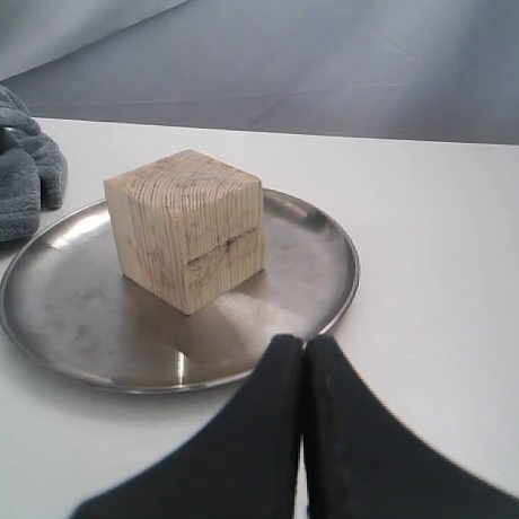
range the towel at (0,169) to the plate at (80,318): 18 centimetres.
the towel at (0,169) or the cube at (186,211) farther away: The towel.
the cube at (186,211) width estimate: 11 centimetres.
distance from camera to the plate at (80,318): 39 centimetres.
